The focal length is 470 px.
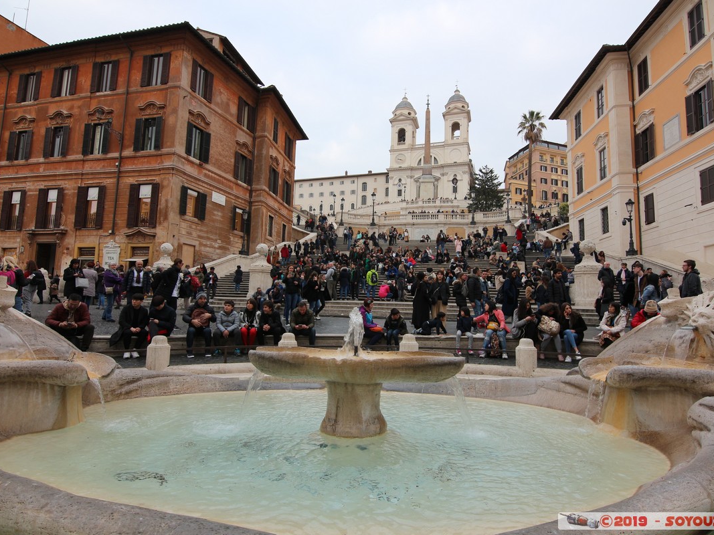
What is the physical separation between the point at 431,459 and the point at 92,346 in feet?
24.1

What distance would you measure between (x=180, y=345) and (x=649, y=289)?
401 inches

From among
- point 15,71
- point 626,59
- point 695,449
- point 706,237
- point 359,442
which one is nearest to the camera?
point 695,449

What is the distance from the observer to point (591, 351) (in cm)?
911

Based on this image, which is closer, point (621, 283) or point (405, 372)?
point (405, 372)

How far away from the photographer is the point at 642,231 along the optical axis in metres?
22.7

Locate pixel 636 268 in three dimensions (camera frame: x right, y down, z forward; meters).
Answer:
(6.58, 0.02, 10.97)

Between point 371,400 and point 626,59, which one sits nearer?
point 371,400

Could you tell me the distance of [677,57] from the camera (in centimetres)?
2011

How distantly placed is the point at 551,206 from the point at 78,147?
214 ft

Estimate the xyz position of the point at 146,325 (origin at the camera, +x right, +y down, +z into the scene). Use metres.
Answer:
(-3.93, 1.08, 8.81)

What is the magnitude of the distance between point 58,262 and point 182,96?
1130 centimetres

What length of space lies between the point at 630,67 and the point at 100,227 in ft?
95.7

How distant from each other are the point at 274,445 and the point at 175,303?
30.0 feet

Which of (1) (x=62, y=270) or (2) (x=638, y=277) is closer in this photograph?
(2) (x=638, y=277)

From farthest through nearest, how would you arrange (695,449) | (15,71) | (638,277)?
(15,71), (638,277), (695,449)

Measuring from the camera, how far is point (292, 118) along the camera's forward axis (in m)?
36.6

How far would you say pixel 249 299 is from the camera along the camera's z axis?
1002 cm

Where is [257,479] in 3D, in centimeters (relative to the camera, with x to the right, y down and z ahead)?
(-66, 141, 314)

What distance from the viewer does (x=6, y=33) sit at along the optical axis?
110 ft

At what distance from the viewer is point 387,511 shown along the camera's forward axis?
2.66m

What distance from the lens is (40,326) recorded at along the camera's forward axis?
17.1 feet

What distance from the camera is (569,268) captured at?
66.6 ft
